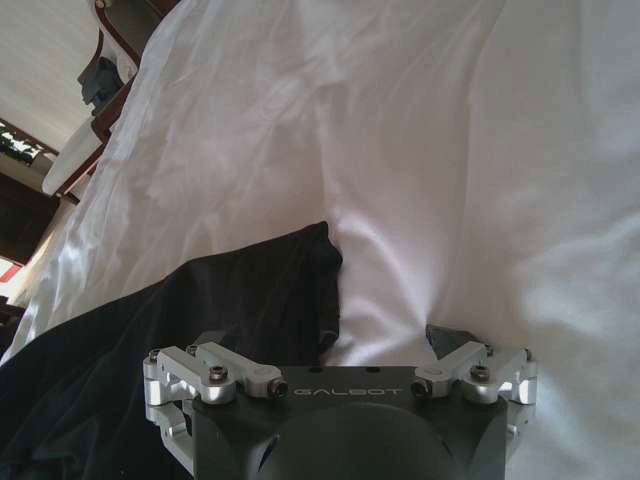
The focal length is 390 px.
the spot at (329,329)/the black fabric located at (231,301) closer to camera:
the spot at (329,329)
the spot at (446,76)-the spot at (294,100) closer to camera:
the spot at (446,76)
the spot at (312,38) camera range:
17.9 inches
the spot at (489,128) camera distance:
8.6 inches
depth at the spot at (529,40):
8.9 inches
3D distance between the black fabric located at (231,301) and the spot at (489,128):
7.9 inches
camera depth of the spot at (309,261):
10.0 inches
